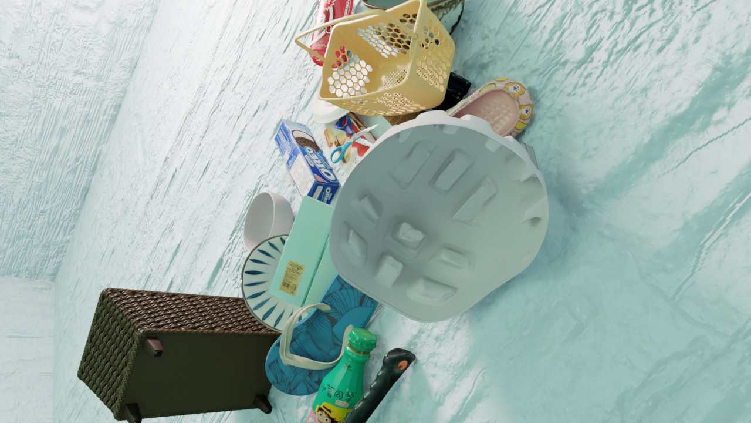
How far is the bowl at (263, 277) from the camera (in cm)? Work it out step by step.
Opposite edges: (264, 240), (280, 332)
Real span across the line of sight ~ 16.8 cm
Apparent span = sqrt((280 - 264)**2 + (332 - 240)**2) = 93 px
Focal length ~ 540 px
Distance = focal length * real span / apparent span = 540 * 16.8 / 93 = 97.5 cm
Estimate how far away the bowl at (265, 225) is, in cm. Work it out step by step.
Opposite edges: (284, 197), (247, 249)
Real span across the line of sight ~ 13.2 cm
Apparent span = sqrt((284 - 247)**2 + (249 - 197)**2) = 64 px
Distance = focal length * real span / apparent span = 540 * 13.2 / 64 = 111.4 cm
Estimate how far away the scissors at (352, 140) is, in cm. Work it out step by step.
Opposite edges: (334, 163), (374, 124)
Real span across the line of sight ~ 9.4 cm
Apparent span = sqrt((374 - 334)**2 + (163 - 124)**2) = 56 px
Distance = focal length * real span / apparent span = 540 * 9.4 / 56 = 90.6 cm
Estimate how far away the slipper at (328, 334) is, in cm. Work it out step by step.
Opposite edges: (355, 288), (278, 389)
Real span across the line of sight ~ 20.7 cm
Apparent span = sqrt((355 - 278)**2 + (389 - 288)**2) = 127 px
Distance = focal length * real span / apparent span = 540 * 20.7 / 127 = 88.0 cm
